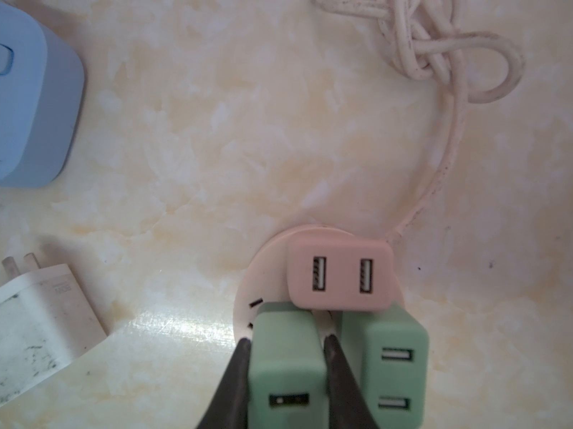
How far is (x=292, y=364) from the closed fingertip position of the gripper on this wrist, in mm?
22

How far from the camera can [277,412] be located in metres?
0.073

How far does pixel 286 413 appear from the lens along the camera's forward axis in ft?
0.241

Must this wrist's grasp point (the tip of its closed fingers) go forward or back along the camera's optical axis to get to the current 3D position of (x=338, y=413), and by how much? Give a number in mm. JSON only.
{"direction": "back", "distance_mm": 34}

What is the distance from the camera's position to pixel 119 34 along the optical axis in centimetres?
16.5

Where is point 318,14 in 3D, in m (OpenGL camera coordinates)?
(0.022, 0.129, -0.167)

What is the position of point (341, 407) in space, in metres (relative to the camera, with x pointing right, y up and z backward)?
(0.014, -0.047, -0.063)

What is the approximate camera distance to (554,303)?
16.8 centimetres

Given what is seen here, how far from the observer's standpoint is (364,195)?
6.59 inches

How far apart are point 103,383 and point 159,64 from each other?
0.693 ft

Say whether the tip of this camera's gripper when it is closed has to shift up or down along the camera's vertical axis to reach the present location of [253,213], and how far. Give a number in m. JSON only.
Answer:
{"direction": "up", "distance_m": 0.052}

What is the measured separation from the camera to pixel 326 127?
0.548ft

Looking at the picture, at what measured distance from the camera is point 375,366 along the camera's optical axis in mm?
94

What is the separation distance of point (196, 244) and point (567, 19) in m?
0.295

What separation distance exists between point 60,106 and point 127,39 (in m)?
0.061

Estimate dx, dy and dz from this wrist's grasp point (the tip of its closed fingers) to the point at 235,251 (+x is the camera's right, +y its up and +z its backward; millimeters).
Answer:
(-35, 27, -72)

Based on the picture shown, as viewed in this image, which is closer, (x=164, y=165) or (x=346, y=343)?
(x=346, y=343)

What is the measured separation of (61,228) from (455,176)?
0.276 metres

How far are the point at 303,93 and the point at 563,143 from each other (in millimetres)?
184

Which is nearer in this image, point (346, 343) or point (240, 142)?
point (346, 343)

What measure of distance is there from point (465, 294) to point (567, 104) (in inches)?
5.59

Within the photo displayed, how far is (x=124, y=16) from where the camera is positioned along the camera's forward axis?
0.542ft

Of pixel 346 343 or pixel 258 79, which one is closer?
pixel 346 343

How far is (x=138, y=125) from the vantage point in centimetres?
16.6

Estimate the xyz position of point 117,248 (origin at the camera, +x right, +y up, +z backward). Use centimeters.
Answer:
(-11.8, -2.2, -16.6)
